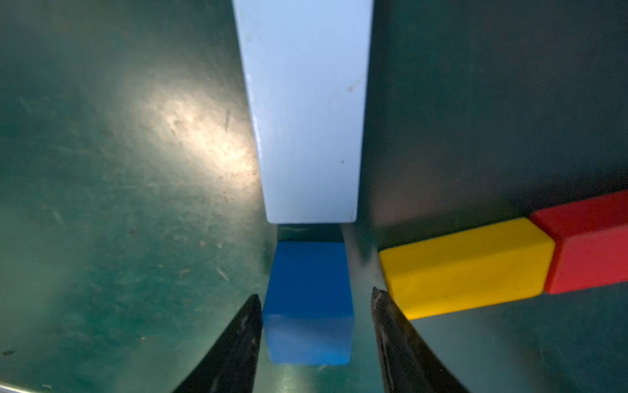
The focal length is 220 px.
[INFO] the dark blue cube aperture needed (centimeters): 2.9
[INFO] distance camera to the yellow block @ [465, 268] (centimeters): 8.1
[INFO] camera-to-dark blue cube distance (centimeters): 7.4
[INFO] the light blue block @ [305, 112] observed depth (centimeters): 5.6
